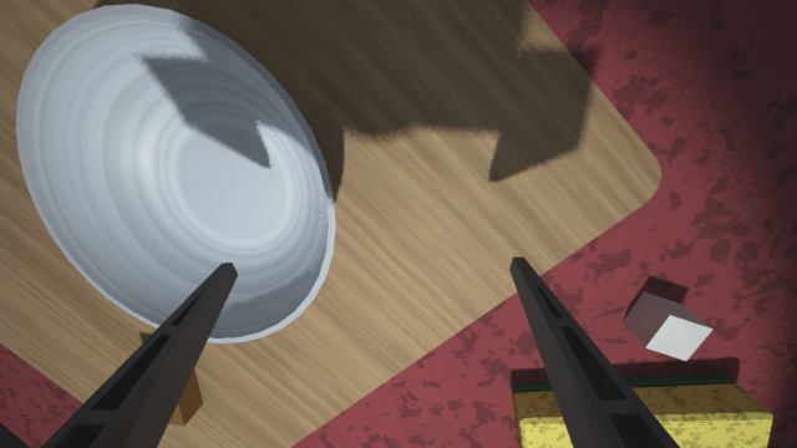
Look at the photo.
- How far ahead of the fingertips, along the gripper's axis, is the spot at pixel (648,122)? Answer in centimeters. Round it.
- Around 5 cm.
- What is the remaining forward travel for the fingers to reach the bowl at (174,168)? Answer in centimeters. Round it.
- Around 7 cm.
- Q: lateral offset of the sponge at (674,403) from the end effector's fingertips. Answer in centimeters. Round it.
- Right by 15 cm.
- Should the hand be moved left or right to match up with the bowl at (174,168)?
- Left.
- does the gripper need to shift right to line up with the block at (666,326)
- Yep.
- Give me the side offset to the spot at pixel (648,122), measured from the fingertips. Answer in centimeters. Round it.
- Right by 12 cm.
